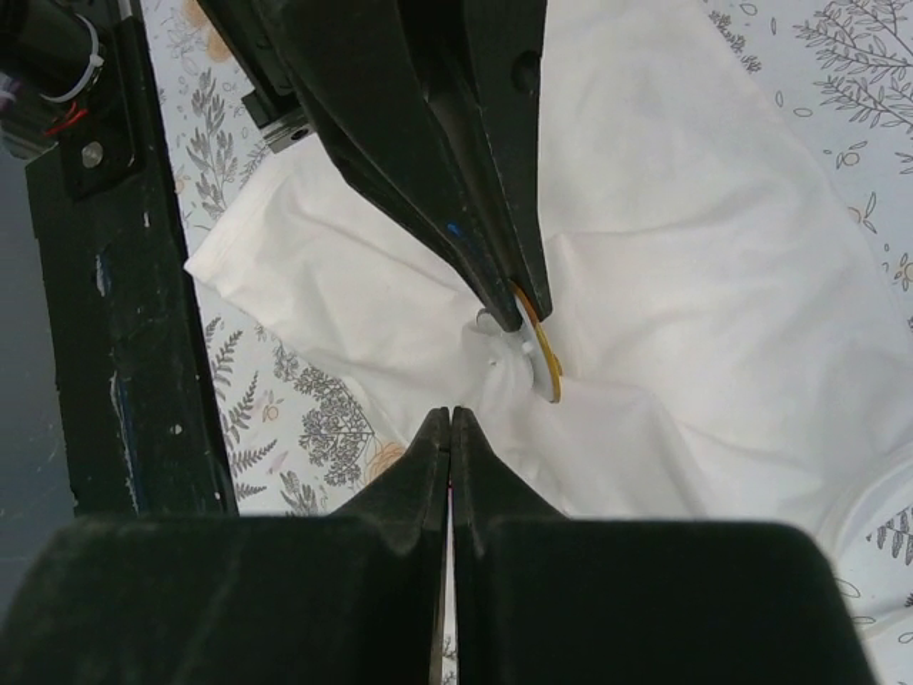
Q: My fingers vs the white cloth garment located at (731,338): how far apart, left to right (inches)? Format: JSON Count right as positive.
A: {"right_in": 4.9}
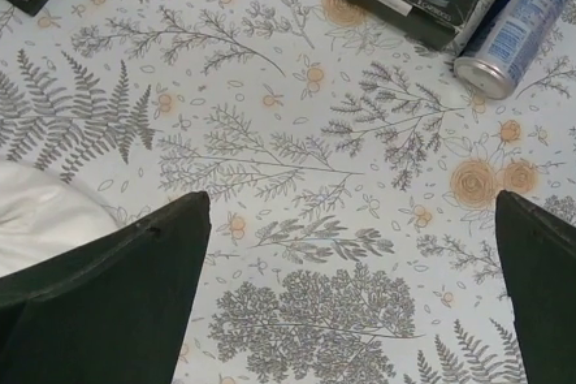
Q: My fingers vs the white cloth garment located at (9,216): how far apart, left to right (inches)? Format: JSON Positive means right.
A: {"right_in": -9.6}
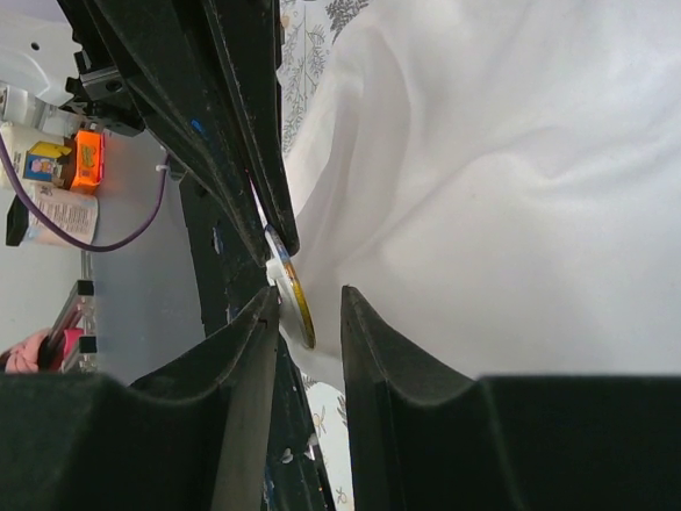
Q: My fingers vs the white cloth garment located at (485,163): how far apart, left to right (inches)? Format: JSON Positive means right.
A: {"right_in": 3.5}
